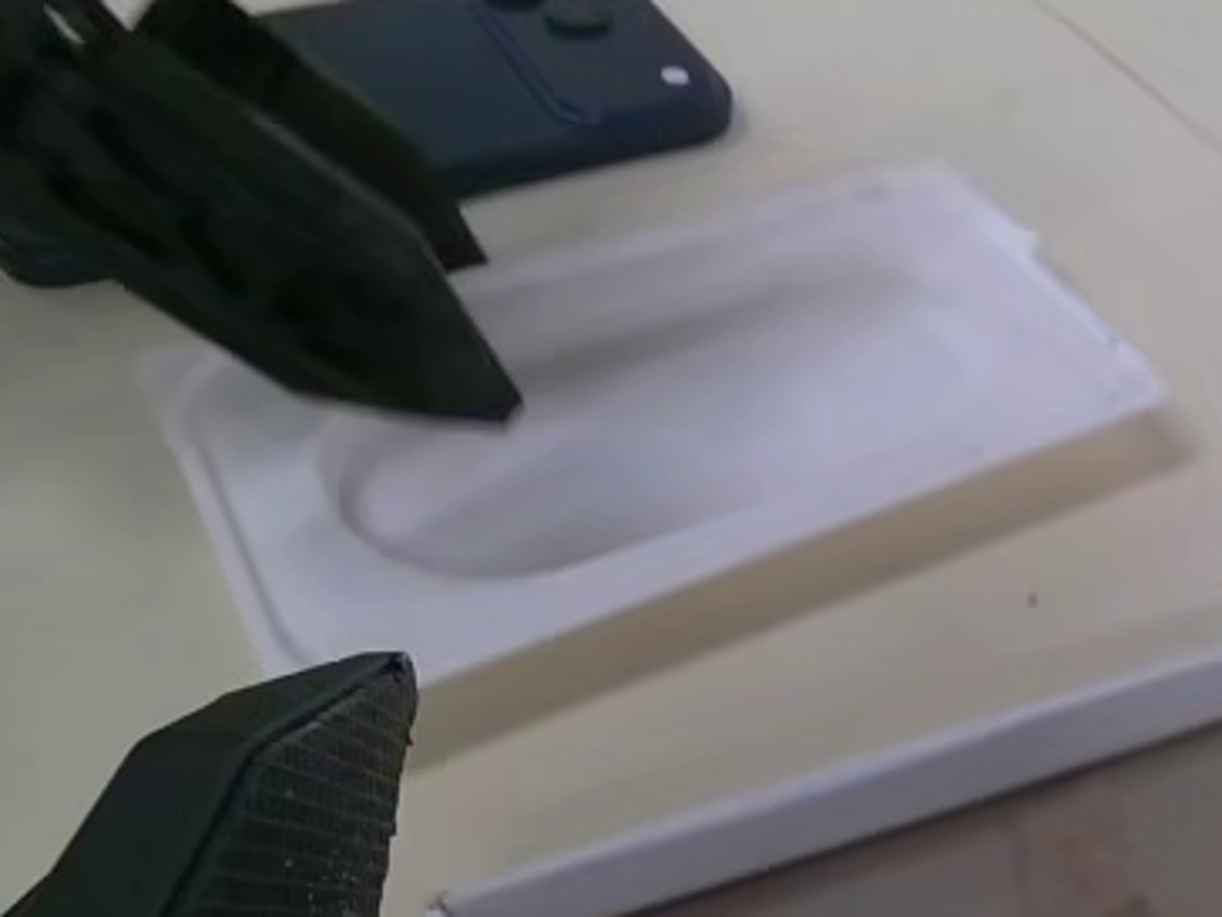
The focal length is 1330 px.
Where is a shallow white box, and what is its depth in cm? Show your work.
Position in the image: (757, 374)
Edges: (214, 539), (1088, 312)
Size in the image = sqrt((1088 - 214)^2 + (539 - 312)^2) = 903 px
True size ≈ 17.4 cm
Distance from the camera = focal length * true size / size in the image = 1330 * 17.4 / 903 = 25.6 cm
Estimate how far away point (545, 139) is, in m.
0.294
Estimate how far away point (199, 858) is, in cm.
6.6
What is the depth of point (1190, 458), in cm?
24.7
